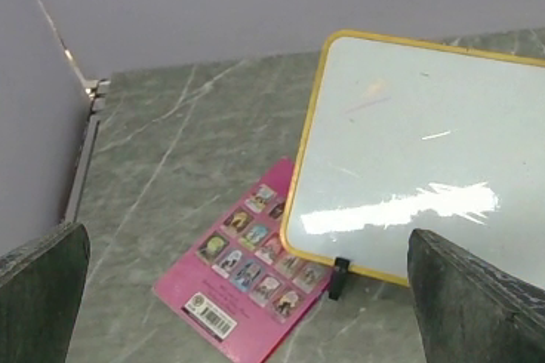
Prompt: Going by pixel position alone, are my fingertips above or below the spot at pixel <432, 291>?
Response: above

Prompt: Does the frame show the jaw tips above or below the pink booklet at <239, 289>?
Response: above

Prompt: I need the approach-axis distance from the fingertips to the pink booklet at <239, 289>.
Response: about 18.3 centimeters

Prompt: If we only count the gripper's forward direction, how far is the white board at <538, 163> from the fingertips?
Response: about 23.1 centimeters

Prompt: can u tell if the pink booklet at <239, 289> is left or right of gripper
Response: left

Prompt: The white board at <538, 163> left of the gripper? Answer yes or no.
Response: no

